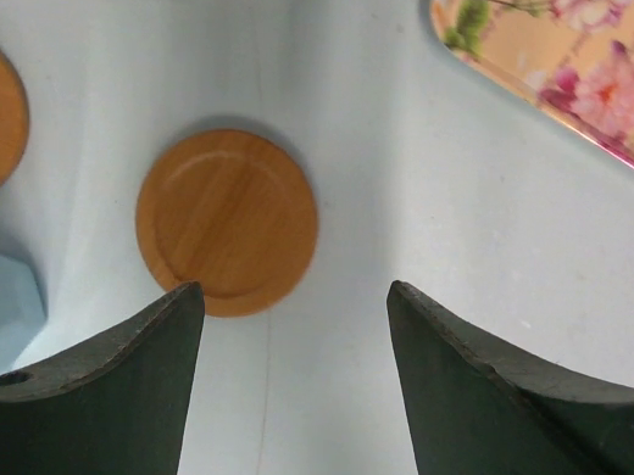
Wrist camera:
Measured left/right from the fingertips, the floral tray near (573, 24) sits 4.6 inches to the right.
